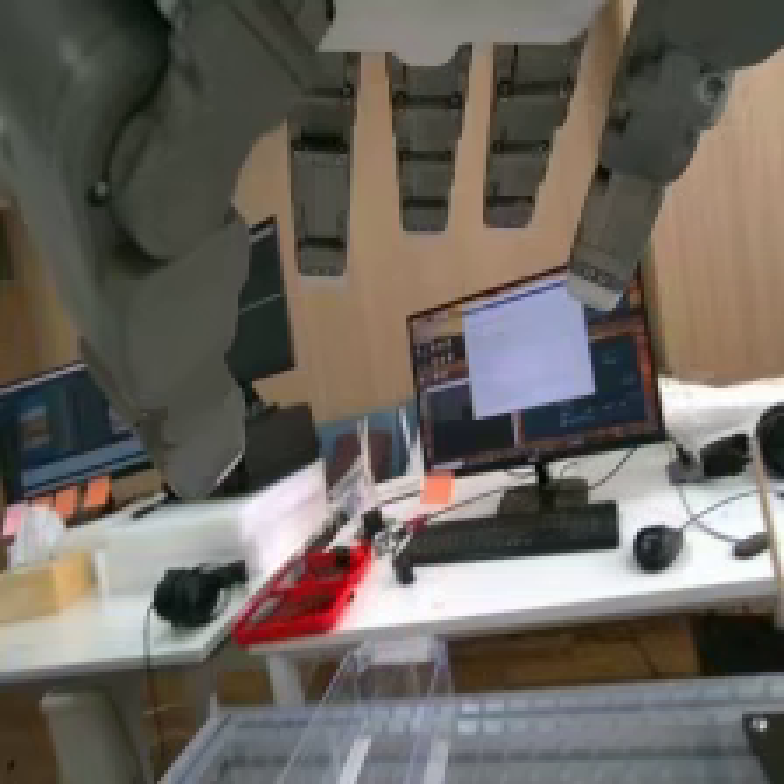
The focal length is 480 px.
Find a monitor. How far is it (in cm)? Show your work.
Position in the image: (516, 372)
Opposite edges: (417, 388), (648, 351)
Size in pixels = √((648 − 417)² + (388 − 351)²) = 234 px
Actual size ≈ 52.3 cm
Depth = focal length × actual size ÷ size in pixels = 480 × 52.3 ÷ 234 = 107.3 cm
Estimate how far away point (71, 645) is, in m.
1.120
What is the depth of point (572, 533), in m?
0.898
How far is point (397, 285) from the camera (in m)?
3.001
